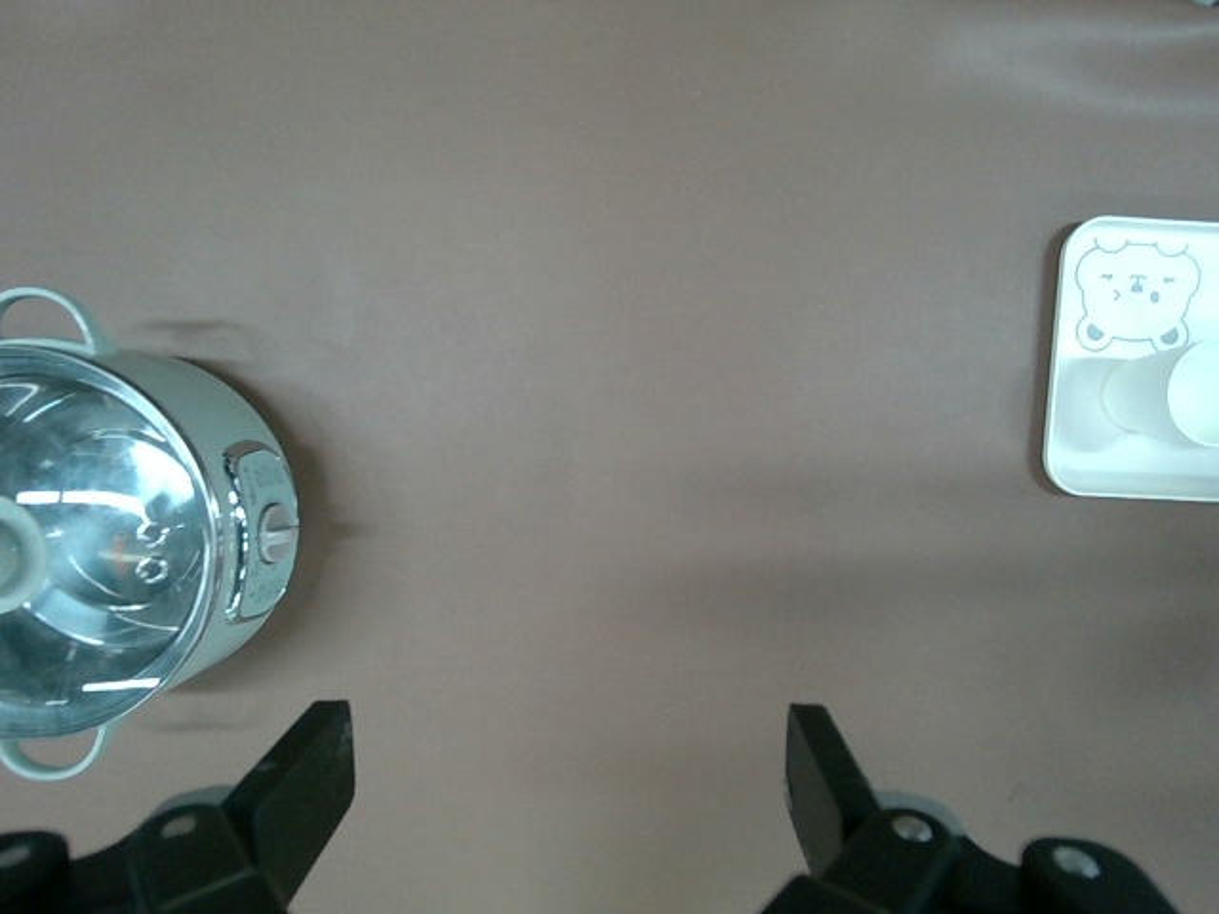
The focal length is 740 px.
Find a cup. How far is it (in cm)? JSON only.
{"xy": [1162, 395], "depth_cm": 55.0}
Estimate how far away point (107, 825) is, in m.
0.593
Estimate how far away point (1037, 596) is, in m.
0.604
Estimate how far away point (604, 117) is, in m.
0.568
